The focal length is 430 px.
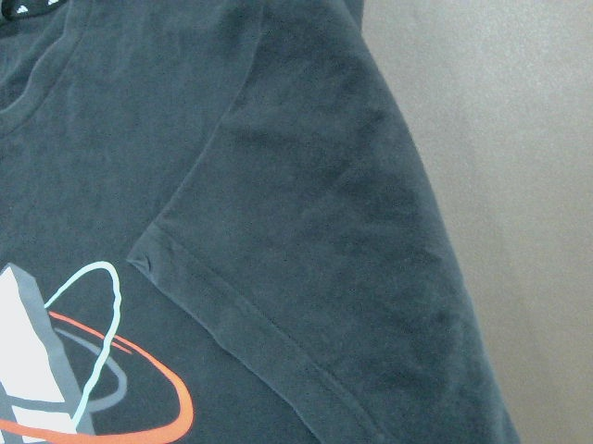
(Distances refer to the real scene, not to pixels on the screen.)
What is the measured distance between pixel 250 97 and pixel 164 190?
2.59 inches

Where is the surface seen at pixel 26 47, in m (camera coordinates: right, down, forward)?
(-0.167, -0.107, 0.263)

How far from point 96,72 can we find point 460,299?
8.95 inches

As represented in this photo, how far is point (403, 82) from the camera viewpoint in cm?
19.5

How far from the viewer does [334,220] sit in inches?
7.29

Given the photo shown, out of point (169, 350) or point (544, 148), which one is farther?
point (169, 350)

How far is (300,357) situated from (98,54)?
8.03 inches

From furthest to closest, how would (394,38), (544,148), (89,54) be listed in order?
1. (89,54)
2. (394,38)
3. (544,148)

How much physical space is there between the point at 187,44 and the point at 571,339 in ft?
0.739

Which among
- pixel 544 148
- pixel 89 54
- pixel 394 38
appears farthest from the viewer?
pixel 89 54

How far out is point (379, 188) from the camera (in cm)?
17.7

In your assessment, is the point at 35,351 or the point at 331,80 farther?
the point at 35,351

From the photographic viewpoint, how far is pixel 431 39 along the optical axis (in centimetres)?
19.3

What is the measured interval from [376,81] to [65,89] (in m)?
0.185

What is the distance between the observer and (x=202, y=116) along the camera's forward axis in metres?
0.221

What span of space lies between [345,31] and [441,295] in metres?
0.118

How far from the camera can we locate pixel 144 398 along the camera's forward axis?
8.48 inches

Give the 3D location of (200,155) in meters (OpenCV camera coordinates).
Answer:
(-0.049, -0.033, 0.215)

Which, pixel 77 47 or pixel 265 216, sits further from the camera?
pixel 77 47

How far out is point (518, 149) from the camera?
0.178 m

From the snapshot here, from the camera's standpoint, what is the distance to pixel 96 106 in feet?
0.798

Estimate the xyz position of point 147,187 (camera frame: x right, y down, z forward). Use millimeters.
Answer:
(-79, -18, 227)

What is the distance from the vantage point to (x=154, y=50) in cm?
23.6
